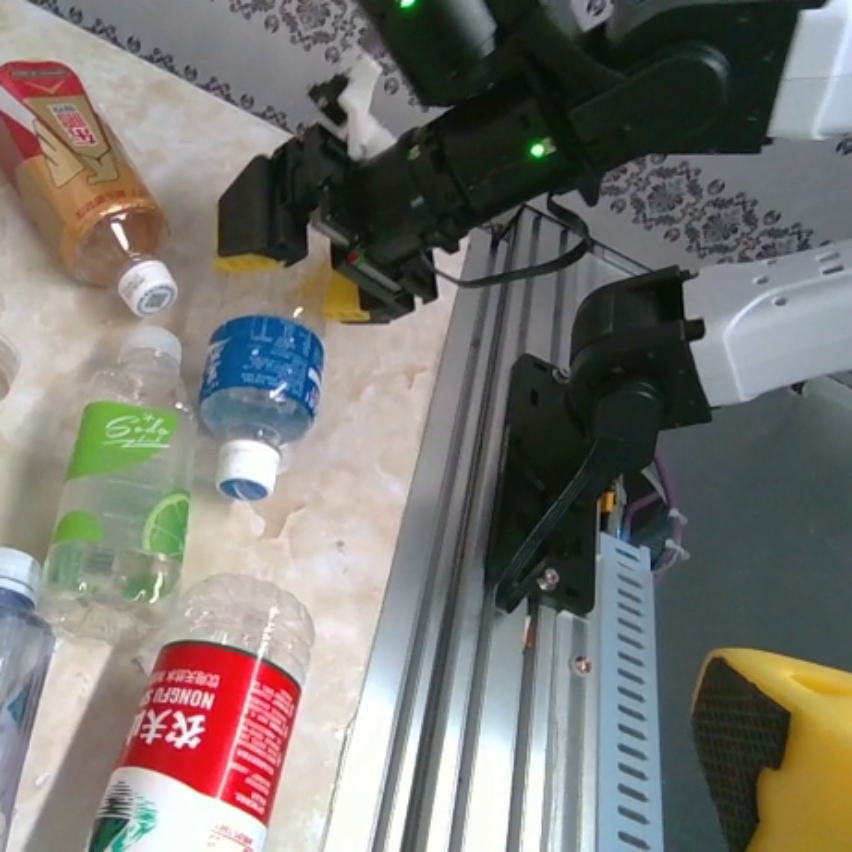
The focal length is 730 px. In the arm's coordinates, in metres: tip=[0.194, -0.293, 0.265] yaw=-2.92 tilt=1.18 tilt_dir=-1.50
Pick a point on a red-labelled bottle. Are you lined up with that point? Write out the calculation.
Red-labelled bottle: at (194, 782)
Going straight down, the gripper lands: below the image
Offset right in the image ≈ 0.019 m
Offset up in the image ≈ 0.030 m
Image right, in the arm's axes = (cos(yaw), sin(yaw)) = (cos(-2.92), sin(-2.92)) = (-0.976, -0.220)
Image up, in the arm's axes = (-sin(yaw), cos(yaw)) = (0.220, -0.976)
Move = offset right × image right + offset up × image up = 0.019 × (-0.976, -0.220) + 0.030 × (0.220, -0.976) = (-0.012, -0.033) m
New position = tip + move = (0.194, -0.293) + (-0.012, -0.033) = (0.182, -0.326) m
Length of the move = √((-0.012)² + (-0.033)²) = 0.035 m
Lined up (within 0.02 m)? 0.035 ≥ 0.02, so no
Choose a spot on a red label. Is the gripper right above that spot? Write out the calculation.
Red label: at (215, 721)
Going straight down, the gripper lands: below the image
Offset right in the image ≈ 0.024 m
Offset up in the image ≈ 0.051 m
Image right, in the arm's axes = (cos(yaw), sin(yaw)) = (cos(-2.92), sin(-2.92)) = (-0.976, -0.220)
Image up, in the arm's axes = (-sin(yaw), cos(yaw)) = (0.220, -0.976)
Move = offset right × image right + offset up × image up = 0.024 × (-0.976, -0.220) + 0.051 × (0.220, -0.976) = (-0.012, -0.055) m
New position = tip + move = (0.194, -0.293) + (-0.012, -0.055) = (0.182, -0.348) m
Length of the move = √((-0.012)² + (-0.055)²) = 0.056 m
Lined up (within 0.02 m)? 0.056 ≥ 0.02, so no
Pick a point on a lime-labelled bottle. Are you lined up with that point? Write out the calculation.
Lime-labelled bottle: at (115, 555)
Going straight down, the gripper lands: below the image
Offset right in the image ≈ -0.024 m
Offset up in the image ≈ 0.112 m
Image right, in the arm's axes = (cos(yaw), sin(yaw)) = (cos(-2.92), sin(-2.92)) = (-0.976, -0.220)
Image up, in the arm's axes = (-sin(yaw), cos(yaw)) = (0.220, -0.976)
Move = offset right × image right + offset up × image up = -0.024 × (-0.976, -0.220) + 0.112 × (0.220, -0.976) = (0.048, -0.104) m
New position = tip + move = (0.194, -0.293) + (0.048, -0.104) = (0.242, -0.397) m
Length of the move = √(0.048² + (-0.104)²) = 0.115 m
Lined up (within 0.02 m)? 0.115 ≥ 0.02, so no
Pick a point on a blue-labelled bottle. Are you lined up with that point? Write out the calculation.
Blue-labelled bottle: at (263, 366)
Going straight down, the gripper lands: below the image
Offset right in the image ≈ 0.027 m
Offset up in the image ≈ 0.224 m
Image right, in the arm's axes = (cos(yaw), sin(yaw)) = (cos(-2.92), sin(-2.92)) = (-0.976, -0.220)
Image up, in the arm's axes = (-sin(yaw), cos(yaw)) = (0.220, -0.976)
Move = offset right × image right + offset up × image up = 0.027 × (-0.976, -0.220) + 0.224 × (0.220, -0.976) = (0.023, -0.225) m
New position = tip + move = (0.194, -0.293) + (0.023, -0.225) = (0.217, -0.518) m
Length of the move = √(0.023² + (-0.225)²) = 0.226 m
Lined up (within 0.02 m)? 0.226 ≥ 0.02, so no
